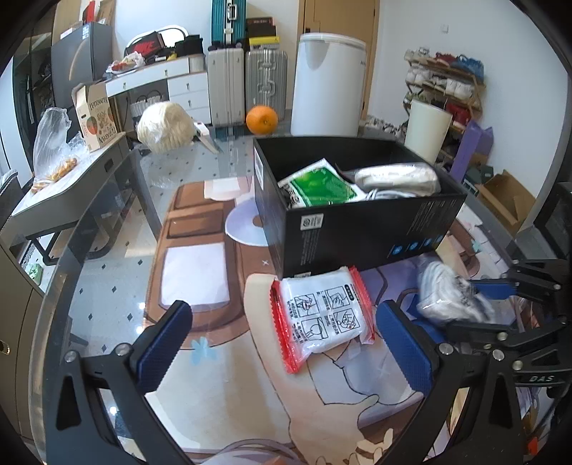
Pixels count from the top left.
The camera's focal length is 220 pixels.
- farther from camera: the green pack at pixel (321, 186) or the cream cylinder at pixel (424, 128)?
A: the green pack
B: the cream cylinder
- B
- farther from camera: the point at (240, 356) or the white bin at pixel (327, 82)?
A: the white bin at pixel (327, 82)
B: the point at (240, 356)
- A
- farther from camera: the printed mat at pixel (250, 392) or the black box at pixel (358, 232)?
A: the printed mat
B: the black box
- B
- farther from camera: the point at (148, 151) or the point at (302, 259)?
A: the point at (148, 151)
B: the point at (302, 259)
- A
- farther from camera: the point at (246, 216) or the point at (337, 293)?
A: the point at (337, 293)
B: the point at (246, 216)
- B
- farther from camera: the point at (408, 116) or the point at (400, 206)?
A: the point at (400, 206)
B: the point at (408, 116)
- B
- Tell me the distance between the point at (400, 206) and the white bin at pixel (327, 82).
A: 0.219m
B: 0.308m
- B
